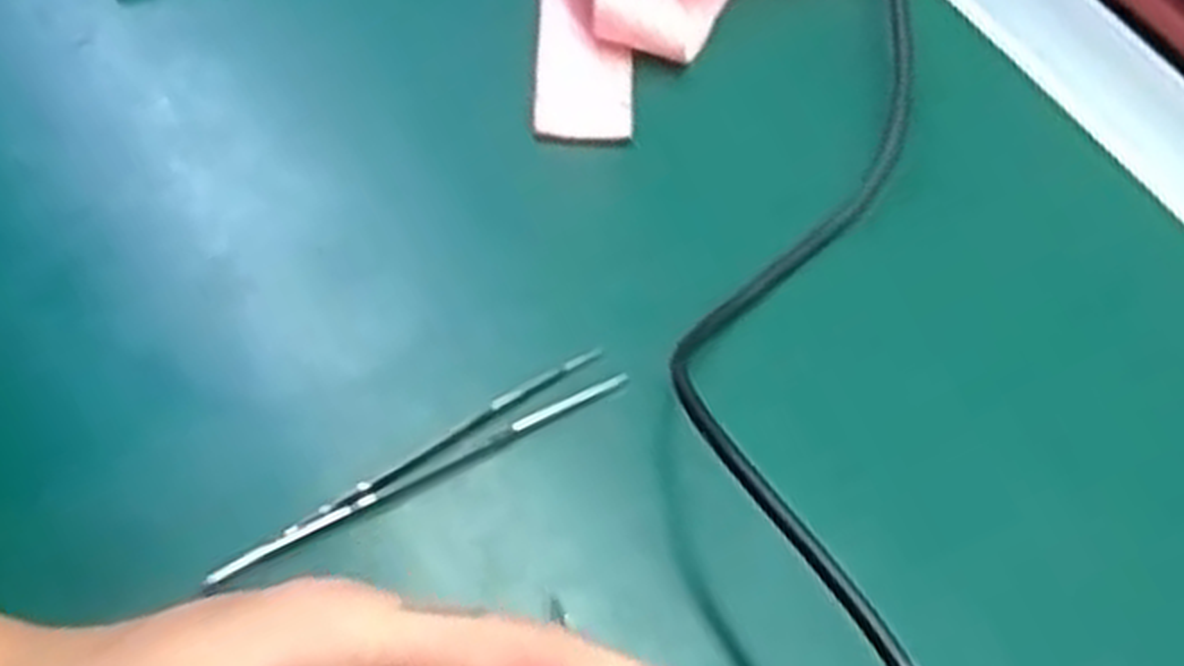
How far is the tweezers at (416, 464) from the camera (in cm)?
37.1
